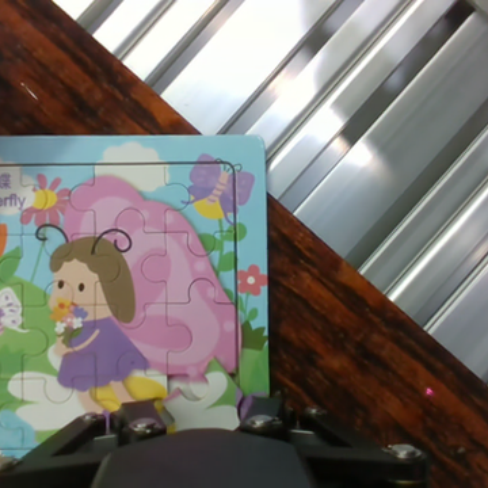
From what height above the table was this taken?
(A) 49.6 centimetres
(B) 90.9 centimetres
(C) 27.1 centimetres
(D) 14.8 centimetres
C
